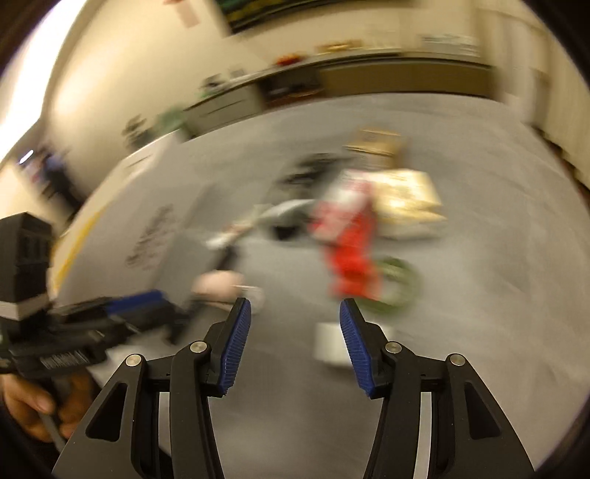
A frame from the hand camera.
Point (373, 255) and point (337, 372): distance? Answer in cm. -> Approximately 10.7 cm
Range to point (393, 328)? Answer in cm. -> Approximately 15.4 cm
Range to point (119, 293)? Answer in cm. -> Approximately 22.9 cm
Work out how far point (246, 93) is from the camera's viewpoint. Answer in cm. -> Approximately 132.0 cm
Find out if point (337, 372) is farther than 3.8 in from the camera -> Yes
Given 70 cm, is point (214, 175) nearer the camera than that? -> Yes
